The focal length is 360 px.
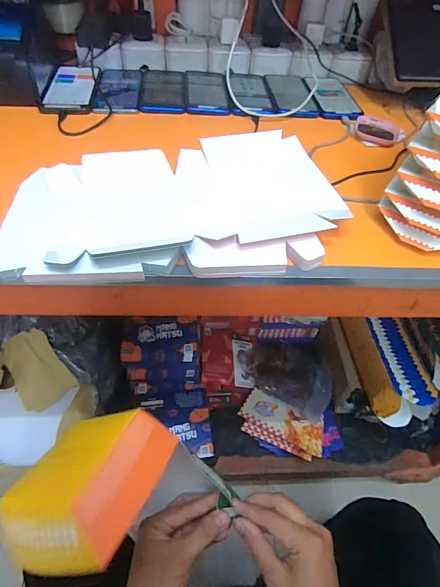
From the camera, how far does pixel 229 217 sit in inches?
15.99

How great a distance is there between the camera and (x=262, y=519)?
0.344 meters

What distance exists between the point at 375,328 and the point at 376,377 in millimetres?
117

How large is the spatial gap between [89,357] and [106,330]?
89mm

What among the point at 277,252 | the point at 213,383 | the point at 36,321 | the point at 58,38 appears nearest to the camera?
the point at 277,252

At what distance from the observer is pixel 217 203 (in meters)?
0.423

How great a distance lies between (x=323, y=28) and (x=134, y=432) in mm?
781

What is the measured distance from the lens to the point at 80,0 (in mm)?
677

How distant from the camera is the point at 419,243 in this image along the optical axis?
15.60 inches

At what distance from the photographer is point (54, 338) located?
0.835 metres

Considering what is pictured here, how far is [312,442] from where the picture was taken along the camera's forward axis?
0.899 meters

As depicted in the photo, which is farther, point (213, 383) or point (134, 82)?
point (213, 383)

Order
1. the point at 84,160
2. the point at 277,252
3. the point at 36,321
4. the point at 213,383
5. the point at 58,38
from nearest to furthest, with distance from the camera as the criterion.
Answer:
1. the point at 277,252
2. the point at 84,160
3. the point at 58,38
4. the point at 36,321
5. the point at 213,383

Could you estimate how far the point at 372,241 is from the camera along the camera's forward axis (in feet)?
1.369

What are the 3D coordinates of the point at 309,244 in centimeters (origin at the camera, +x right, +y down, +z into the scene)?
(9.3, -5.1, 37.5)

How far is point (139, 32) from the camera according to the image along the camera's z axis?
65.6 centimetres

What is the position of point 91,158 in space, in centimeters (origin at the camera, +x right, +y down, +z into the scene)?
(-14.9, -15.8, 41.1)

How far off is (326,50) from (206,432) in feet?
2.892

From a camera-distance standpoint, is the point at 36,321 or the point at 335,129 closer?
the point at 335,129

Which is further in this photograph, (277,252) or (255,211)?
(255,211)

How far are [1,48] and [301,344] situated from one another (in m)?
1.002

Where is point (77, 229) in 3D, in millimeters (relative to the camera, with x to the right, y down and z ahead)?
(-147, -67, 370)

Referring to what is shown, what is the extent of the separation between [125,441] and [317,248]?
25.0cm
